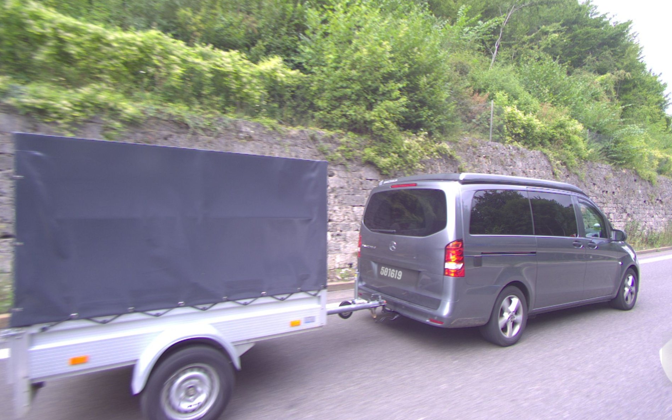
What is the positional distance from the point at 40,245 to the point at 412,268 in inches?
107

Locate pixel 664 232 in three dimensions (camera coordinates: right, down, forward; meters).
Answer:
(15.59, 1.02, 16.55)

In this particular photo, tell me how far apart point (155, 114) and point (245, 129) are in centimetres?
170

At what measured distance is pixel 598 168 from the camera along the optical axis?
16.4 metres

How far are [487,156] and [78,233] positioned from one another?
1191cm

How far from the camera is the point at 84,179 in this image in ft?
7.08

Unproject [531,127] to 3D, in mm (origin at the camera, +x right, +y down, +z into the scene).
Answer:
(7780, -3134, 13930)

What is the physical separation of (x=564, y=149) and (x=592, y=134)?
18.1 feet

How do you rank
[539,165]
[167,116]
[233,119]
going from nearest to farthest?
1. [167,116]
2. [233,119]
3. [539,165]

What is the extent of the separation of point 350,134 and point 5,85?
21.1 ft

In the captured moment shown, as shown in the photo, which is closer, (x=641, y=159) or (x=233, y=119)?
(x=233, y=119)

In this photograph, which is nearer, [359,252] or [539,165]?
[359,252]

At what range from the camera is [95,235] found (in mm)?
2193

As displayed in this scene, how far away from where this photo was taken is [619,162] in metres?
18.2

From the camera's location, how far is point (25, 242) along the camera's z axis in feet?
6.63

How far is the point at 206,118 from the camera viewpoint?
7033 mm

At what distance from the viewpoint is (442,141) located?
33.9 feet

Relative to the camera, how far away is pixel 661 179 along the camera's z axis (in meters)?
21.9

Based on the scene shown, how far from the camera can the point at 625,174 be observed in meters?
18.2

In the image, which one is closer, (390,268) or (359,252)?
(359,252)

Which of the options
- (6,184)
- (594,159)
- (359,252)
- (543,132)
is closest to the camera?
(6,184)

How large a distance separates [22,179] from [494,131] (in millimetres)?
14512

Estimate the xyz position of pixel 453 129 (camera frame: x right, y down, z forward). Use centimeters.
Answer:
(405, -264, 1203)
